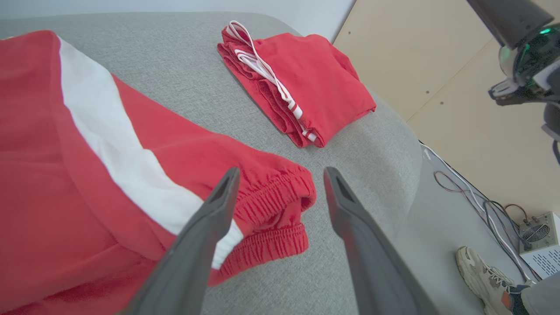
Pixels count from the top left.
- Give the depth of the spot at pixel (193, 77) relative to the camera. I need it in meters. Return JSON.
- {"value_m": 0.273}
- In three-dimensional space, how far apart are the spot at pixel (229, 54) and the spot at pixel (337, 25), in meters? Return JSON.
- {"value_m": 0.930}
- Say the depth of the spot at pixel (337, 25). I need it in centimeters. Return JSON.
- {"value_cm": 101.9}
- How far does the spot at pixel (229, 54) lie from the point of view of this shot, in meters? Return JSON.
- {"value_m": 0.301}
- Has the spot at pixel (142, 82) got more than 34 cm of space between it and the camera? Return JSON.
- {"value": false}
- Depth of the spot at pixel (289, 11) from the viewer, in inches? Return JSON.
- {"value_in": 29.6}
